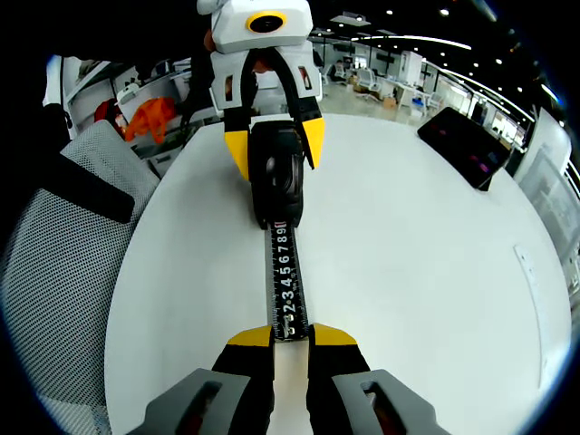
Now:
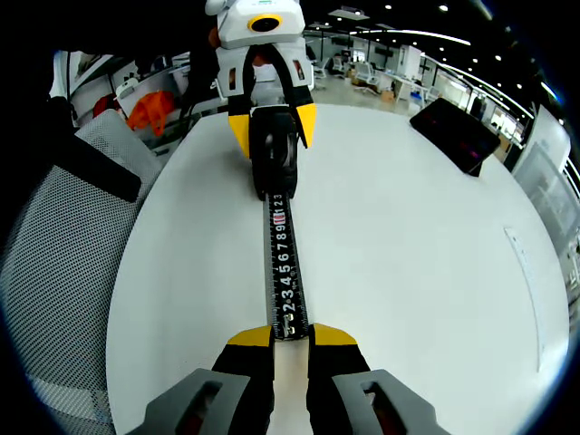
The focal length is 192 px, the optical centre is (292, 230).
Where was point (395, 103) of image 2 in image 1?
[397, 110]
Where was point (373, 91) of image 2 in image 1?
[375, 98]
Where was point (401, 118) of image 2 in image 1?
[408, 128]
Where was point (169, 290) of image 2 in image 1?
[166, 322]
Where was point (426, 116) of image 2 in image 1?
[434, 127]
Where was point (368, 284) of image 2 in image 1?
[378, 319]
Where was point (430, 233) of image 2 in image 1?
[442, 258]
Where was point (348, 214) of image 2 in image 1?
[357, 241]
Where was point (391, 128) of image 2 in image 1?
[397, 139]
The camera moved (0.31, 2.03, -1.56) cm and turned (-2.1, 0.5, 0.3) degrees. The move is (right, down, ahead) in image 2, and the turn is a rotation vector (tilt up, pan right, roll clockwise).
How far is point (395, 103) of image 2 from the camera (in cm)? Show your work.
Match in image 1: (397, 110)
Lens distortion: too large to triangulate
Depth: about 278.5 cm
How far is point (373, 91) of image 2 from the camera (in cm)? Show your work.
Match in image 1: (375, 98)
Lens distortion: too large to triangulate
Depth: about 304.8 cm
